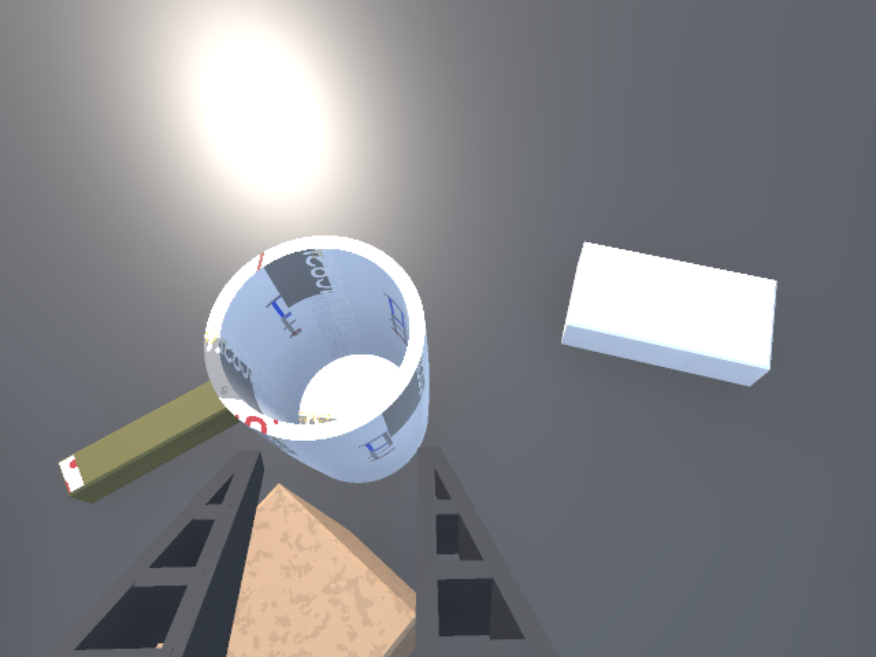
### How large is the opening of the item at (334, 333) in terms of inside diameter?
4.4 cm

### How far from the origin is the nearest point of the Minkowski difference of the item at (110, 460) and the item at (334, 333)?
1.3 cm

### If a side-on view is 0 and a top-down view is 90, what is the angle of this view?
66°

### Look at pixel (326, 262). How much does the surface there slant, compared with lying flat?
89°

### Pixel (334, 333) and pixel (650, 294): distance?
10.0 cm

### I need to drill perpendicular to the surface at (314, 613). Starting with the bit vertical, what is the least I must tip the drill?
0°

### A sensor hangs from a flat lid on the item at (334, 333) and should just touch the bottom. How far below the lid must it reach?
6.3 cm

